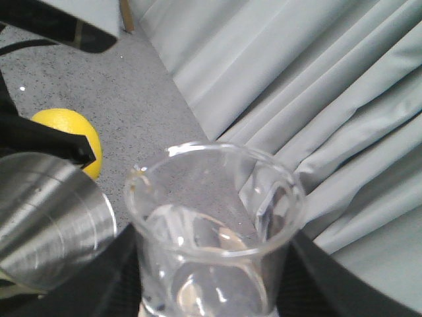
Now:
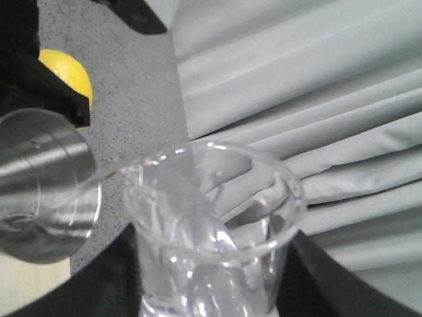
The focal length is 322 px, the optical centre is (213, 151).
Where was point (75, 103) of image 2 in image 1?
[73, 144]
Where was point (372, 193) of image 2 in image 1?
[409, 120]
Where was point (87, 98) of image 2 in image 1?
[83, 135]
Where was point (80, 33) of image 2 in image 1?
[71, 86]
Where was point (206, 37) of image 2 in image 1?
[189, 41]
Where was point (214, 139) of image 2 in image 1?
[234, 132]
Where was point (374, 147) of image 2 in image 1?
[392, 73]
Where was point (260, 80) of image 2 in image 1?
[254, 58]
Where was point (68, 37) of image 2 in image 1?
[61, 94]
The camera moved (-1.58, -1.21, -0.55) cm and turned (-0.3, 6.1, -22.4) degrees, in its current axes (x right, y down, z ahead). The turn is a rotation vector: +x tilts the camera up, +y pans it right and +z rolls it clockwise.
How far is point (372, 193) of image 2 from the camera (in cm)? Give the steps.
Same point in image 1: (409, 120)
Lens distortion: small
Without the rotation = (409, 120) rotated by (0.3, -6.1, 22.4) degrees = (363, 186)
Disparity in x = 363 − 372 = -9 px, too small to triangulate
Estimated depth ≈ 49.9 cm
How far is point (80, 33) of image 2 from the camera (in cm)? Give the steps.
Same point in image 1: (71, 86)
Lens distortion: small
Without the rotation = (71, 86) rotated by (0.3, -6.1, 22.4) degrees = (67, 22)
Disparity in x = 67 − 80 = -13 px
Pixels from centre = 67 − 213 = -146 px
Depth = (focal length × move right − pixels from centre × move ahead) ÷ disparity = (322 × (-1.58) − (-146) × (-0.55)) ÷ (-13) = (-508.76 − 80.3) ÷ (-13) = -589.06 ÷ (-13) = 45.3 cm
